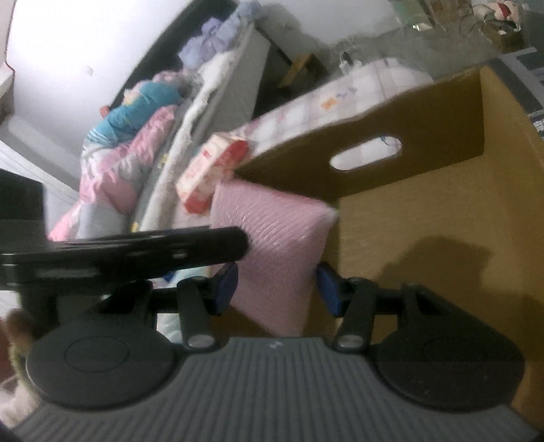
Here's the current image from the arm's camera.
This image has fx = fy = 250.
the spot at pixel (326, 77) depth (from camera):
1357 millimetres.
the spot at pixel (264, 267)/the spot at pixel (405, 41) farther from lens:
The spot at pixel (405, 41).
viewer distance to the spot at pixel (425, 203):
236 millimetres.
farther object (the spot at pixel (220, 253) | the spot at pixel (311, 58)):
The spot at pixel (311, 58).
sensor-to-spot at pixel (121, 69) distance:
1826 millimetres.
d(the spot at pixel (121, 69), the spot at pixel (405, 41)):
2379 millimetres.
